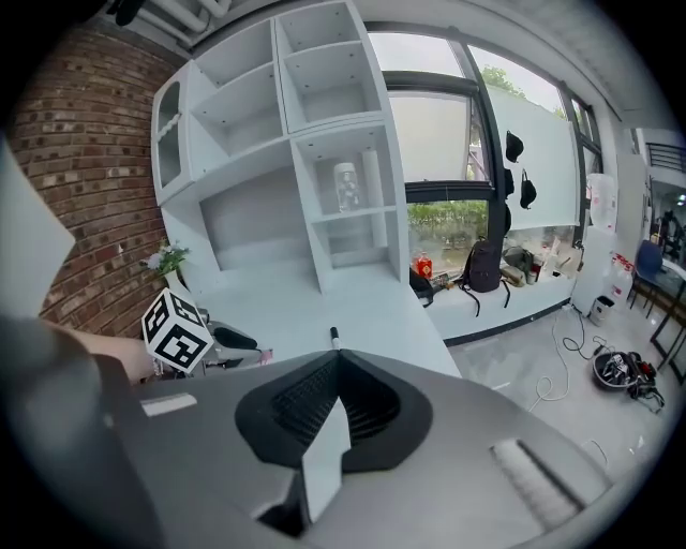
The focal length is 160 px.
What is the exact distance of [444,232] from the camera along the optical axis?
46.10 inches

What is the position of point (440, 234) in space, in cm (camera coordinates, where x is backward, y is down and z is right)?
(-118.3, -30.4, 79.9)

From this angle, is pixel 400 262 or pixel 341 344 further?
pixel 400 262

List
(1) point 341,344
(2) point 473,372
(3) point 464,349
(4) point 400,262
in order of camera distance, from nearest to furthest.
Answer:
1. (1) point 341,344
2. (4) point 400,262
3. (2) point 473,372
4. (3) point 464,349

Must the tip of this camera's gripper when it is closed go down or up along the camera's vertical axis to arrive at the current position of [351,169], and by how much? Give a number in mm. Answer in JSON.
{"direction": "up", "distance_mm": 359}

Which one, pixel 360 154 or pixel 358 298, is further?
pixel 360 154

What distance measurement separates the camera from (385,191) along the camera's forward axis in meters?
0.532

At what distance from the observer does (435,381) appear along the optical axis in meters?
0.063

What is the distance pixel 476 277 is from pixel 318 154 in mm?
1202

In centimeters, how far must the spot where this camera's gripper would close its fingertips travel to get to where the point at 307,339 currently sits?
28.4

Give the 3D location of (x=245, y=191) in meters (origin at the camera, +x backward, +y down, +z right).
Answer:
(-0.719, -0.418, -0.498)

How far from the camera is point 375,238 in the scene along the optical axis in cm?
77.7

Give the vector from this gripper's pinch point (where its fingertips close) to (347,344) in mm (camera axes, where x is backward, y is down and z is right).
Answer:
(-220, 103, 20)

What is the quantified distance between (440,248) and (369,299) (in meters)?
1.102

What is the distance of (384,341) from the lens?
316mm

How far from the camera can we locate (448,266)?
126.4cm

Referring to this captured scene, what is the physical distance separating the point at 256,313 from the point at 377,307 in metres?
0.391

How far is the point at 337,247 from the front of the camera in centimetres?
81.6

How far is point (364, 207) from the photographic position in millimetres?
729

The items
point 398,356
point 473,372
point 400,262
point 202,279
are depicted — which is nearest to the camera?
point 398,356

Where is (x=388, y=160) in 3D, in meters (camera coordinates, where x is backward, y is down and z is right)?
(-0.401, -0.320, 0.134)

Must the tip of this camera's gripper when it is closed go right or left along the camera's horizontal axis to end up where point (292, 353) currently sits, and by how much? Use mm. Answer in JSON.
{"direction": "left", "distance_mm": 102}

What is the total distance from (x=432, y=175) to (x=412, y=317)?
1097 millimetres

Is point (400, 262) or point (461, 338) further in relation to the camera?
point (461, 338)

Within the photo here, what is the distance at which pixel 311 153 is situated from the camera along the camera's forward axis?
1.609ft

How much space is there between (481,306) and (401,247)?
36.75 inches

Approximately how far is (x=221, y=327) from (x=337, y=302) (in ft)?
1.028
